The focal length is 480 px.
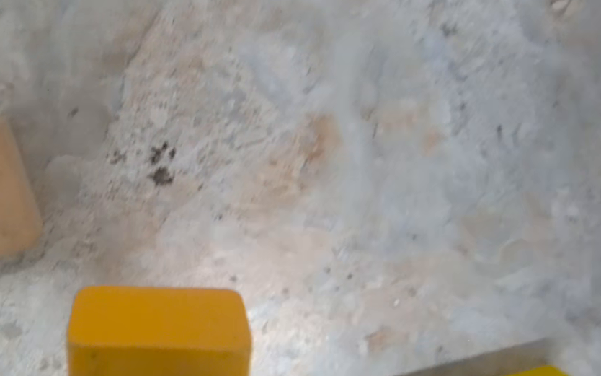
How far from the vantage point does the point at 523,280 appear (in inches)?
6.83

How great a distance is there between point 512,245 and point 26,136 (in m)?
0.143

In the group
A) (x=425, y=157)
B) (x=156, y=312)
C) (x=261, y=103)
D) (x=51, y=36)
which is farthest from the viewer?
(x=425, y=157)

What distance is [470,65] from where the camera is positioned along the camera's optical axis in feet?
0.493

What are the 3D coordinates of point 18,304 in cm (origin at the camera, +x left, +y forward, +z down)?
(7.4, 11.5, 3.0)

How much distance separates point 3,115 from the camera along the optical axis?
0.097m

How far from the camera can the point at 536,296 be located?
0.579ft

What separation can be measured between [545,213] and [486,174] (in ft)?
0.077

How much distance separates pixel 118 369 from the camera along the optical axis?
7.0 centimetres

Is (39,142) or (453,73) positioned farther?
(453,73)

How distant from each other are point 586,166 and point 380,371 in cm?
8.2

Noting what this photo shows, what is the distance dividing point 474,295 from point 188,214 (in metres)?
0.091

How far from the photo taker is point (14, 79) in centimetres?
10.3

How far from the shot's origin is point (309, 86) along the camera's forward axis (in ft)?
0.438

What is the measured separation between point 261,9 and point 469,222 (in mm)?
85

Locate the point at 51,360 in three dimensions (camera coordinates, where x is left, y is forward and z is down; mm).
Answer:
(68, 122, 45)

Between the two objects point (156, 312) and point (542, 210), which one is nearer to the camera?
point (156, 312)

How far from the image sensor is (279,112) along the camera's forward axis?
13.2 centimetres

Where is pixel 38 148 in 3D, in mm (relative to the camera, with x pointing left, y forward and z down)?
(65, 109, -9)

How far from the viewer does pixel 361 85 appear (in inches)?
5.48

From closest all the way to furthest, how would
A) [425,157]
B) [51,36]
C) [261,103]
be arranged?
[51,36] → [261,103] → [425,157]

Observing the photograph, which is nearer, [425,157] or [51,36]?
[51,36]
